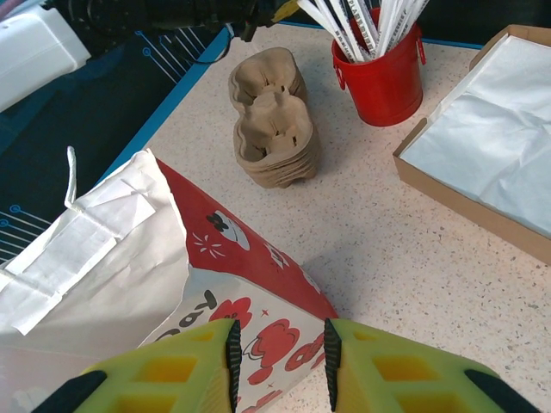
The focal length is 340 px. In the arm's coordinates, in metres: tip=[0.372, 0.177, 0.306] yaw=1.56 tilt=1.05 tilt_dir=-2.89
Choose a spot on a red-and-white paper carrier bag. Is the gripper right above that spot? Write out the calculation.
Red-and-white paper carrier bag: at (228, 266)
Going straight down, the gripper lands at: (410, 386)
Offset right in the image ~ -0.065 m
Offset up in the image ~ 0.055 m
Image right, in the arm's axes = (cos(yaw), sin(yaw)) = (cos(1.56), sin(1.56)) = (0.011, 1.000)
Image up, in the arm's axes = (-sin(yaw), cos(yaw)) = (-1.000, 0.011)
Move = offset right * image right + offset up * image up = -0.065 * (0.011, 1.000) + 0.055 * (-1.000, 0.011) = (-0.056, -0.064) m
Goal = tip + move = (0.372, 0.177) + (-0.056, -0.064) = (0.316, 0.113) m
Distance to move = sqrt((-0.056)**2 + (-0.064)**2) = 0.085 m
Lined up (within 0.02 m)? 0.085 >= 0.02, so no
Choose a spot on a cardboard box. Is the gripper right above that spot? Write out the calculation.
Cardboard box: at (525, 238)
Going straight down, the gripper lands at: (410, 386)
Offset right in the image ~ 0.128 m
Offset up in the image ~ 0.114 m
Image right, in the arm's axes = (cos(yaw), sin(yaw)) = (cos(1.56), sin(1.56)) = (0.011, 1.000)
Image up, in the arm's axes = (-sin(yaw), cos(yaw)) = (-1.000, 0.011)
Move = offset right * image right + offset up * image up = 0.128 * (0.011, 1.000) + 0.114 * (-1.000, 0.011) = (-0.113, 0.129) m
Goal = tip + move = (0.372, 0.177) + (-0.113, 0.129) = (0.259, 0.306) m
Distance to move = sqrt((-0.113)**2 + 0.129**2) = 0.171 m
Lined up (within 0.02 m)? 0.171 >= 0.02, so no
